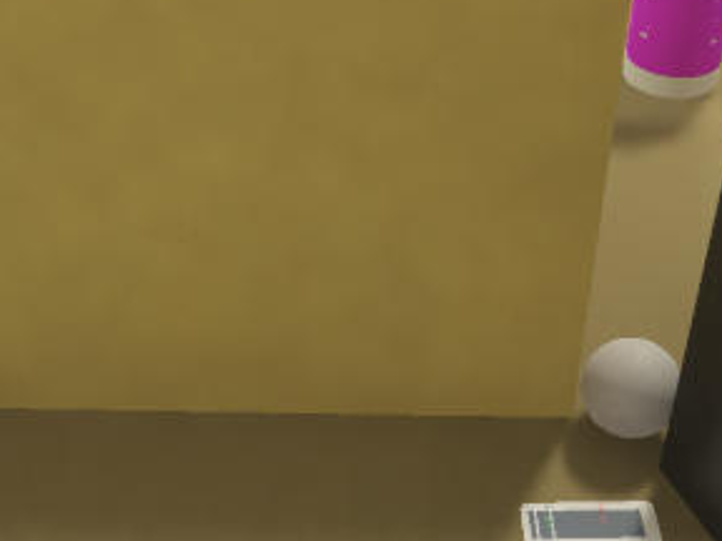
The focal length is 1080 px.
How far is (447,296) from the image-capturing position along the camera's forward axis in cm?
43.4

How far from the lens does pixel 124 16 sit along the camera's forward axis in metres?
0.364

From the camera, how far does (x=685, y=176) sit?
0.619 metres

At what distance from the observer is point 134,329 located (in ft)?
1.489

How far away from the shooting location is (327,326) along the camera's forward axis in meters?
0.448

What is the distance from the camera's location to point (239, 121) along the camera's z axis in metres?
0.387

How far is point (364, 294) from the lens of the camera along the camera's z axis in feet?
1.428

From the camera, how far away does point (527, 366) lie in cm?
45.6

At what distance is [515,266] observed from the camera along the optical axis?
42.2 cm
